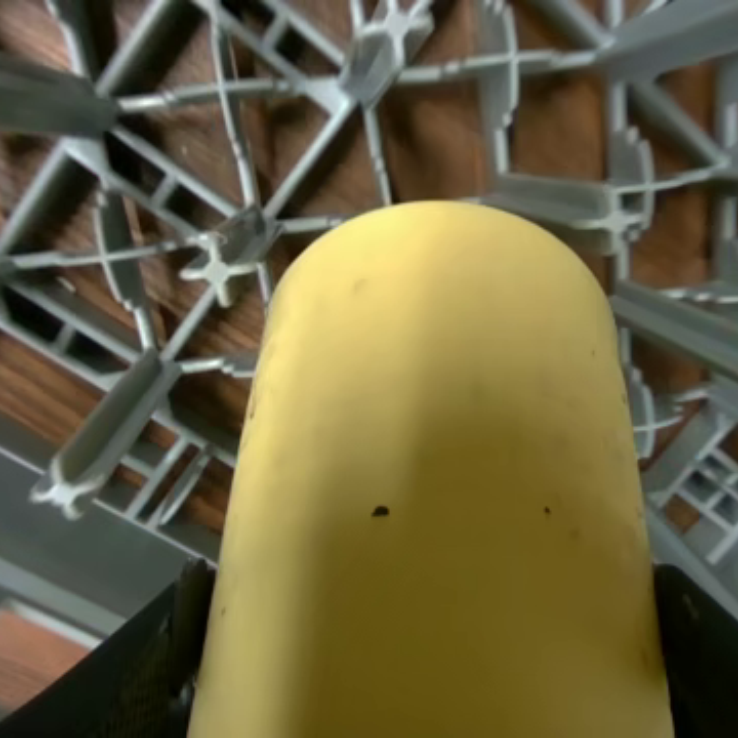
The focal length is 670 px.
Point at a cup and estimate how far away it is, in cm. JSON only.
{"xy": [437, 452], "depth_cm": 8.0}
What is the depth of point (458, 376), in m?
0.087
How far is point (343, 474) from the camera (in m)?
0.081
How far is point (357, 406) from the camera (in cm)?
8.6
